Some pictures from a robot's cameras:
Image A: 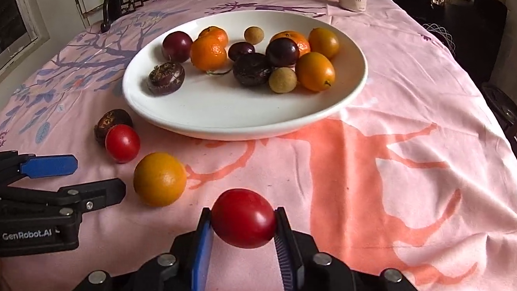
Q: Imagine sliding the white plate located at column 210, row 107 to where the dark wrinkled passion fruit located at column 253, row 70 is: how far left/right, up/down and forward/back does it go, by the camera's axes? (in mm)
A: right 39, up 36, forward 1
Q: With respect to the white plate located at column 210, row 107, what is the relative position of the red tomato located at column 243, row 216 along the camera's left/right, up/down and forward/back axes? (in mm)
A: right 31, down 71, back 110
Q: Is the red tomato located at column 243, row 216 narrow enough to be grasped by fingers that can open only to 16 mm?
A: No
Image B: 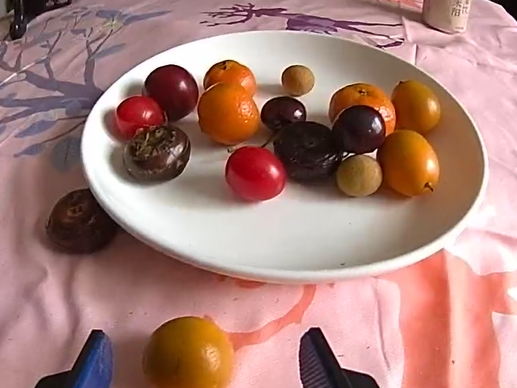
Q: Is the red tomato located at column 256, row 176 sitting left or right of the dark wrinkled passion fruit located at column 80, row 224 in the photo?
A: right
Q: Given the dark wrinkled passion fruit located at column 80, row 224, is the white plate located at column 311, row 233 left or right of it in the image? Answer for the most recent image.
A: right
